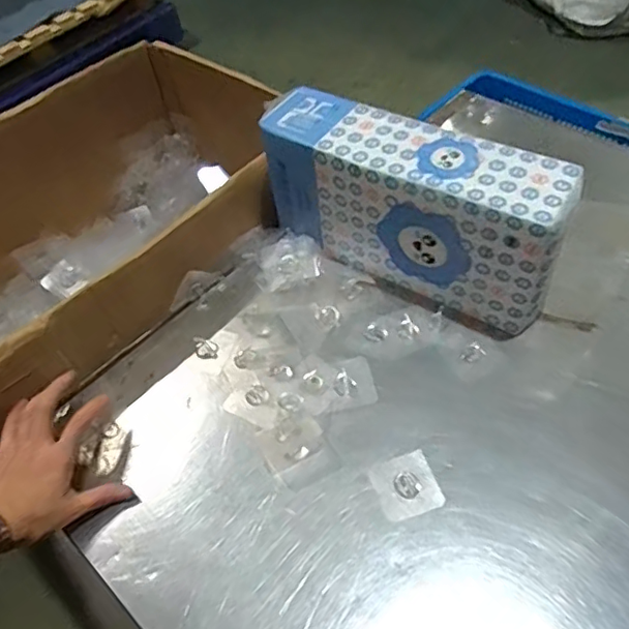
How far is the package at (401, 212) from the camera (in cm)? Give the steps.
Opposite edges: (258, 122), (572, 212)
Physical size ≈ 35.5 cm
Size in pixels = sqrt((572 - 258)^2 + (212 - 122)^2) = 327 px
Focal length ≈ 590 px
Distance from the camera = focal length * physical size / size in pixels = 590 * 35.5 / 327 = 64.1 cm
